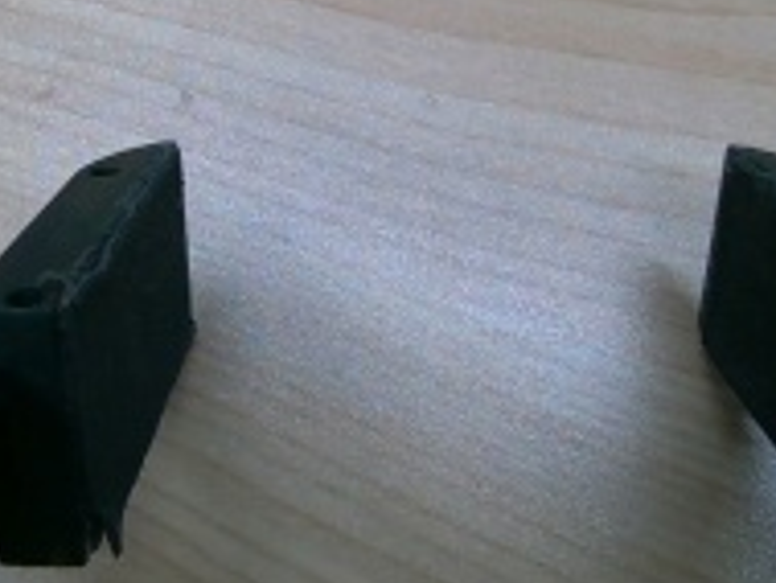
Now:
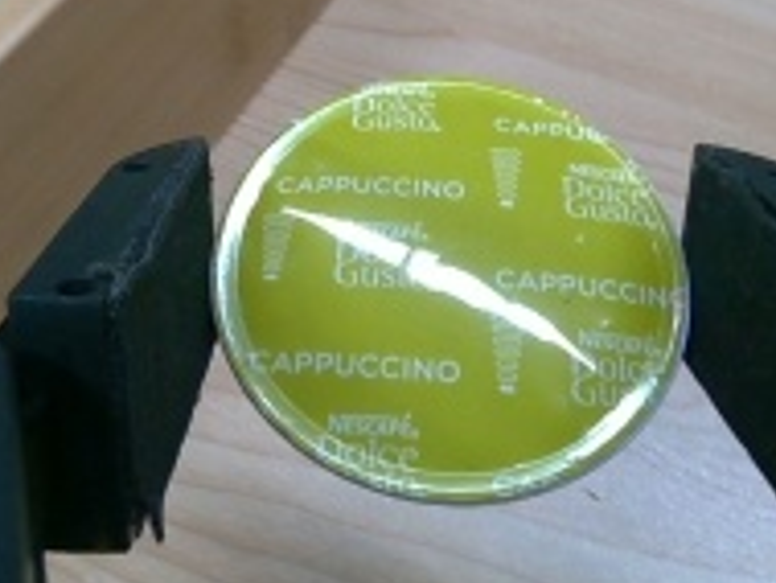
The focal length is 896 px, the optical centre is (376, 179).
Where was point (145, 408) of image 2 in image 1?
on the gripper
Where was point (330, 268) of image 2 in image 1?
out of view
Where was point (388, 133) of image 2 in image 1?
out of view
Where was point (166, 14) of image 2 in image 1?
out of view
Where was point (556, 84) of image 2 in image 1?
out of view
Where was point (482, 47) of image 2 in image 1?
out of view
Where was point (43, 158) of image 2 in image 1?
out of view
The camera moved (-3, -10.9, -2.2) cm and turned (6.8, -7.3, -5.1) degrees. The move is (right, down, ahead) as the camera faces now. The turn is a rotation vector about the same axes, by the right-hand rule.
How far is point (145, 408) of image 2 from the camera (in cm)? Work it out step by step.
Match in image 1: it moves with the camera, so can't triangulate
Depth ~ 7.3 cm
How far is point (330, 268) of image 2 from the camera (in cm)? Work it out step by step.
Match in image 1: out of view, so can't triangulate
Depth ~ 8.8 cm
